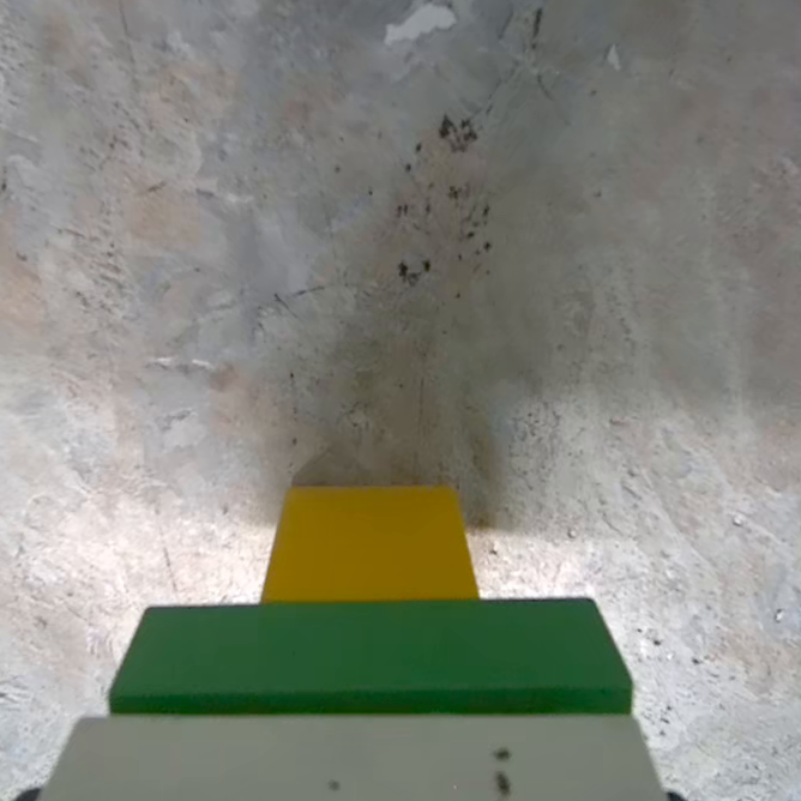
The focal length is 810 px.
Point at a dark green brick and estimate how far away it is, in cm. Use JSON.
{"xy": [467, 660], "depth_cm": 9.9}
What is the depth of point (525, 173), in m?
0.14
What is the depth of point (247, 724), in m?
0.09
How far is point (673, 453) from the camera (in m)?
0.15
